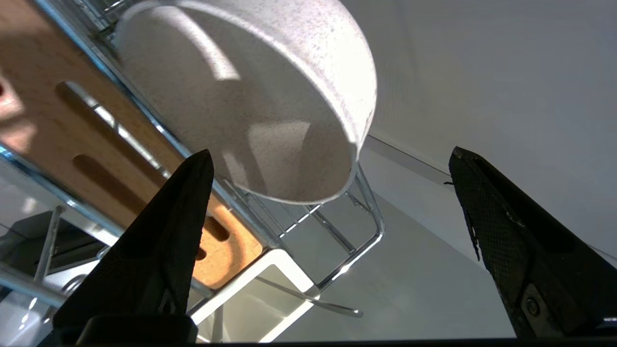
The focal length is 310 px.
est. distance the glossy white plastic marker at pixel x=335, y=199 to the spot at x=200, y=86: No glossy white plastic marker in this image.
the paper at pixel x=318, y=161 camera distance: Can't see any paper.
